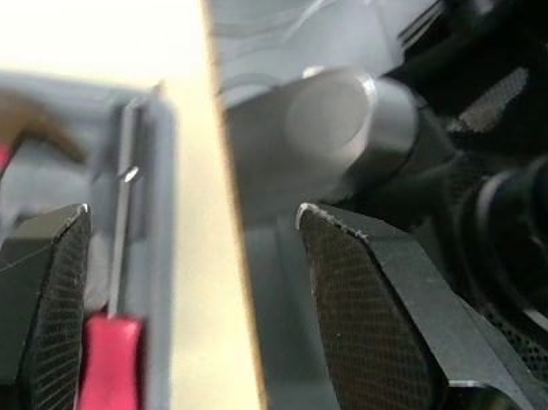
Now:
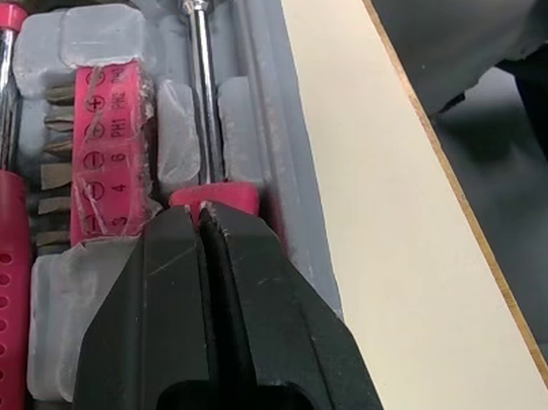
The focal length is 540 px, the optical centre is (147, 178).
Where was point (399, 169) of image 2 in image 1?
[223, 311]
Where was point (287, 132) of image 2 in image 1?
[163, 286]
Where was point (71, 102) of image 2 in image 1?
hidden
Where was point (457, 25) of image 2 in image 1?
[298, 171]
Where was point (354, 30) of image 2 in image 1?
[218, 209]
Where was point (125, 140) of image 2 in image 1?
hidden
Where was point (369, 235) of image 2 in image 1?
[197, 352]
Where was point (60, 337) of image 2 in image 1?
hidden
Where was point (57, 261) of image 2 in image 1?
hidden
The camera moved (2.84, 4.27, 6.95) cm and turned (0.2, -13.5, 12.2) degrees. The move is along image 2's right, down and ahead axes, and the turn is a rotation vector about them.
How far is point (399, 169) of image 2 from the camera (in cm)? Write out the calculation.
Same point in image 1: (223, 311)
Lens distortion: small
With the camera's turn undone = (223, 311) rotated by (-0.2, 13.5, -12.2) degrees = (388, 288)
Shift in y = 288 - 169 = 119 px
Pixels from centre = 288 - 178 = 110 px
Depth = (focal length * move down - pixels from centre * move ahead) / shift = (540 * 4.27 - 110 * 6.95) / 119 = (2305.8 - 764.5) / 119 = 1541.3 / 119 = 13.0 cm
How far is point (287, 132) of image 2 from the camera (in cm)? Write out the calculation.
Same point in image 1: (163, 286)
Lens distortion: small
With the camera's turn undone = (163, 286) rotated by (-0.2, 13.5, -12.2) degrees = (317, 272)
Shift in y = 272 - 132 = 140 px
Pixels from centre = 272 - 178 = 94 px
Depth = (focal length * move down - pixels from centre * move ahead) / shift = (540 * 4.27 - 94 * 6.95) / 140 = (2305.8 - 653.3) / 140 = 1652.5 / 140 = 11.8 cm
